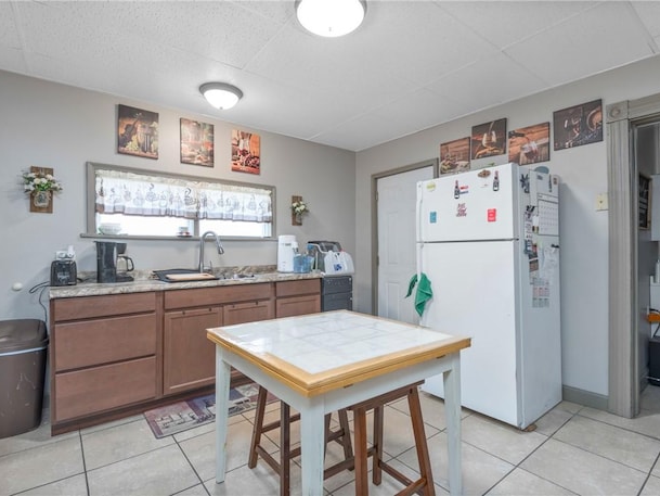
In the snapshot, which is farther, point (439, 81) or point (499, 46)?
point (439, 81)

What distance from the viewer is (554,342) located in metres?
2.53

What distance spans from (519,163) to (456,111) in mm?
770

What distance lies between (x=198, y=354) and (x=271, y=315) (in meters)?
0.69

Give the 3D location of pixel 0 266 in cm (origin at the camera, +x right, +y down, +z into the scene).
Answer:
(-234, 13, 249)

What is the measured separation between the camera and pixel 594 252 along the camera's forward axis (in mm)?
2521

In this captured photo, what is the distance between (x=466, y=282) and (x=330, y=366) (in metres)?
1.69

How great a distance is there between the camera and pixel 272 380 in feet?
4.13

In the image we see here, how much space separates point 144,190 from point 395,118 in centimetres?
247

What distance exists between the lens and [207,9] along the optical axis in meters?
1.87

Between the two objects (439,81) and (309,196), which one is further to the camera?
(309,196)

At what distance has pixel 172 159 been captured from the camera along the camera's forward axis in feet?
10.6

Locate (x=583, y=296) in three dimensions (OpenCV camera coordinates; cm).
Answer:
(194, 37, 258)

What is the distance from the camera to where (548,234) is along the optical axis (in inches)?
98.7

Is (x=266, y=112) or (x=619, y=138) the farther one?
(x=266, y=112)

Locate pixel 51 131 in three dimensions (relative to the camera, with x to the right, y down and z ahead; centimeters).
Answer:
(-215, -89, 269)

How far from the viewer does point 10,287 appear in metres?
2.52

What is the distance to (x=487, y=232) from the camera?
2.34 m

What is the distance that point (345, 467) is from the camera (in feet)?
5.13

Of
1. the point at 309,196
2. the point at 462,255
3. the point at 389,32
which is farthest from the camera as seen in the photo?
the point at 309,196

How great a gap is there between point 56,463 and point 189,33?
8.44ft

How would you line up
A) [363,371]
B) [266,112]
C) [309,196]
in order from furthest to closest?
[309,196]
[266,112]
[363,371]

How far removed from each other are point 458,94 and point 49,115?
3.28 meters
